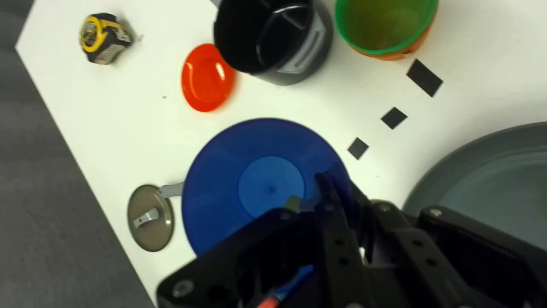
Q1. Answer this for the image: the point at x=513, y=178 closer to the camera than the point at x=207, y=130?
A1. yep

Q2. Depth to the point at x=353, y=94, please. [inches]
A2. The point at x=353, y=94 appears at a camera distance of 14.0 inches.

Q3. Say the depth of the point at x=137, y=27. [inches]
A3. The distance between the lens and the point at x=137, y=27 is 20.6 inches.

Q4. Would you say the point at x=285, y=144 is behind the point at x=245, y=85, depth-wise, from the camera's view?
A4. nope

